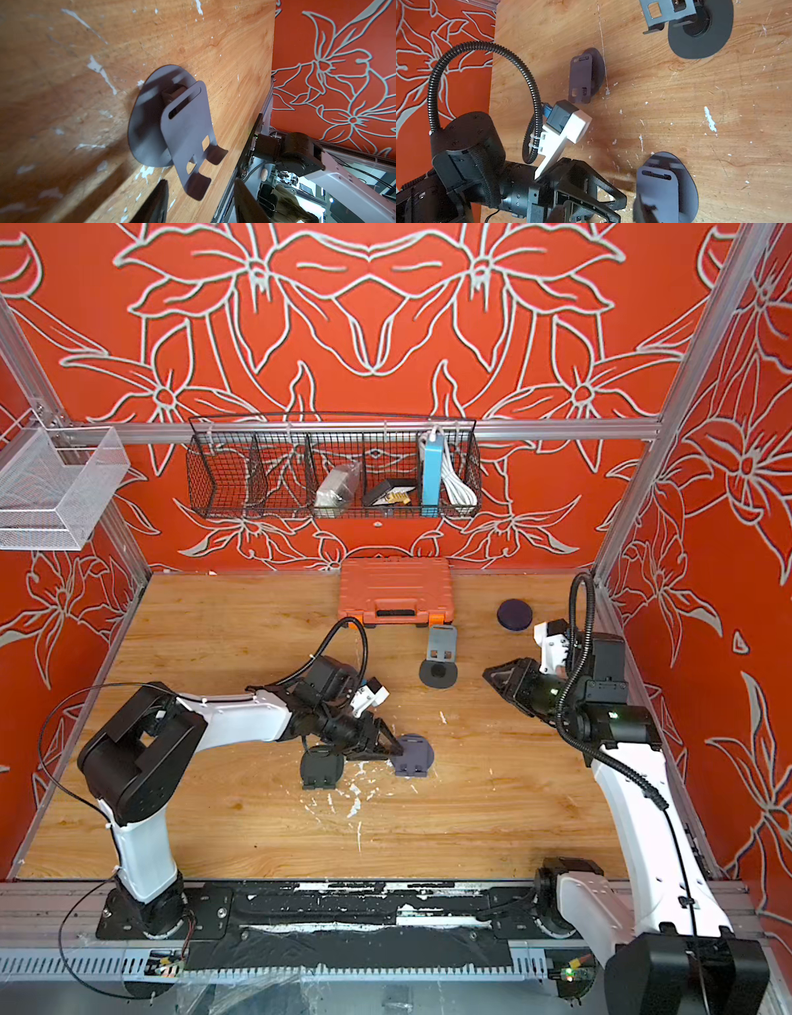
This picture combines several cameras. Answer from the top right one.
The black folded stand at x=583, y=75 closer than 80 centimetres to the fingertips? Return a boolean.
True
